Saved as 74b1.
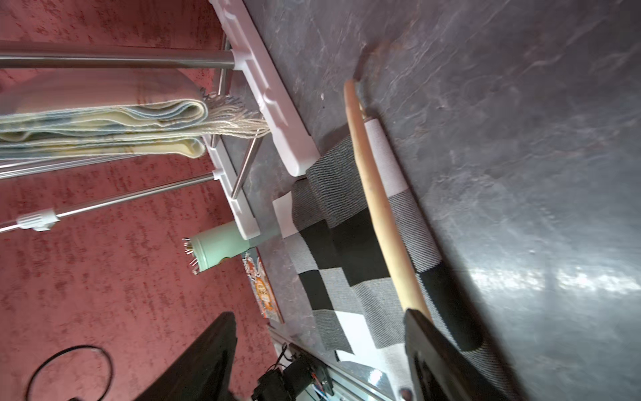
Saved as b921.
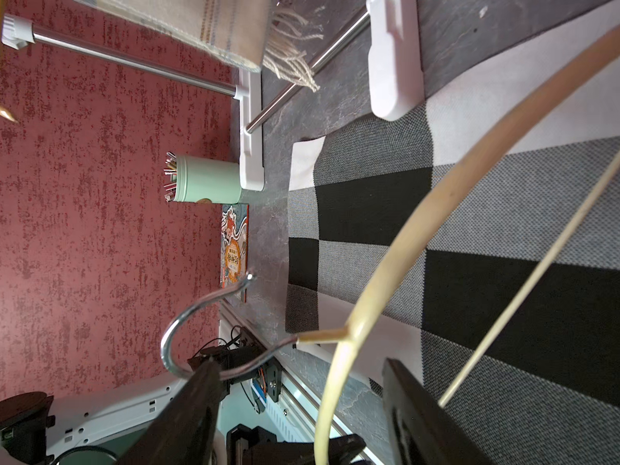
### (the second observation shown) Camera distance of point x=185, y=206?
0.754 m.

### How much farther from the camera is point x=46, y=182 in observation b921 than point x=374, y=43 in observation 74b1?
0.353 m.

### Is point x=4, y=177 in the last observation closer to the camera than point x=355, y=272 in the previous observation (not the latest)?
No.

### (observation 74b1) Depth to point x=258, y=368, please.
0.818 m.

